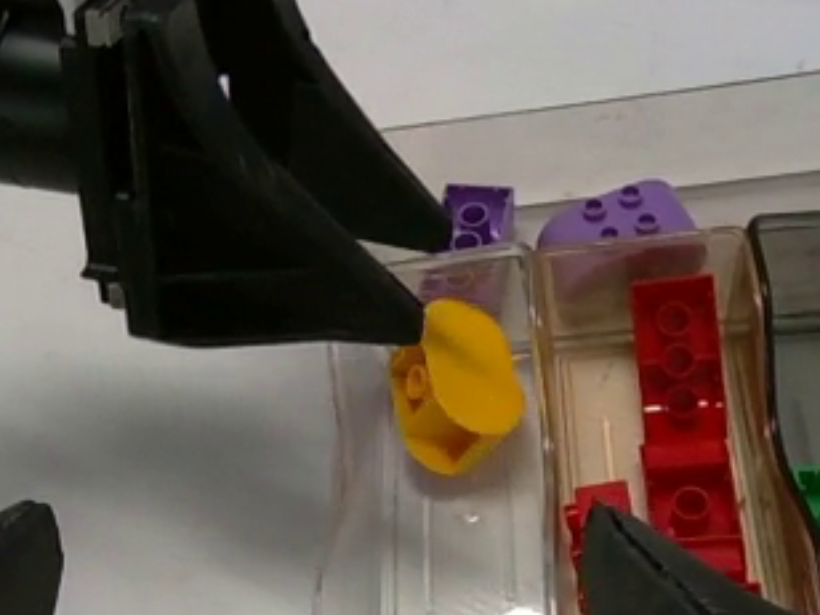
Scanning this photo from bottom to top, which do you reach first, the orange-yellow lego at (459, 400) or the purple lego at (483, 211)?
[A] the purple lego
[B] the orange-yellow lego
B

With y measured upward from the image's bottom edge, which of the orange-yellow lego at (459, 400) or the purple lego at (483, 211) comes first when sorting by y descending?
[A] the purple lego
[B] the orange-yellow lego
A

